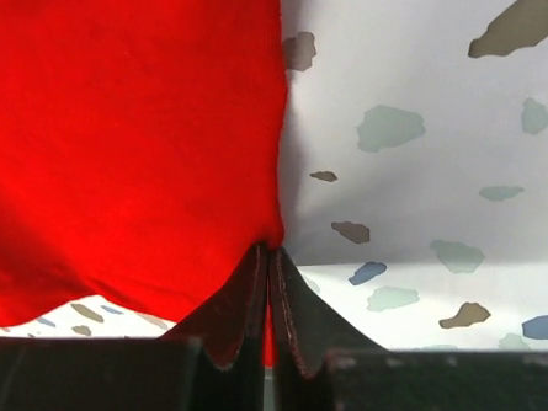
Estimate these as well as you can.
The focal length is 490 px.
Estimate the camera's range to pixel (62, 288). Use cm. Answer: 19.5
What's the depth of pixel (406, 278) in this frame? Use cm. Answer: 14.0
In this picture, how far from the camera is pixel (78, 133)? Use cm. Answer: 12.6
